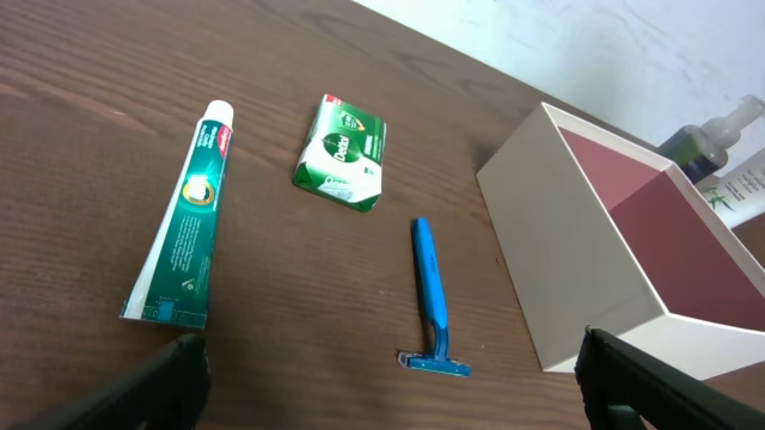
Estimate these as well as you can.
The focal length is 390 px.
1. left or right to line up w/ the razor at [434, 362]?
That's right.
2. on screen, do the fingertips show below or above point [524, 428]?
The fingertips appear above point [524, 428] in the photo.
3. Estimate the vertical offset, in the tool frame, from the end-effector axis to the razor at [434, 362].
Move the gripper 9.6 cm down.
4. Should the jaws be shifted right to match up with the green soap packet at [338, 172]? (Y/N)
N.
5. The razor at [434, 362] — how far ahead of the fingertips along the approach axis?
I'd say 8.7 cm.
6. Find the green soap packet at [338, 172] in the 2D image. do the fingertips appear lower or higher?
The fingertips are lower in the 2D image.
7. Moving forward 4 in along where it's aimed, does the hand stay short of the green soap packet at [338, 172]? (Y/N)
Y.
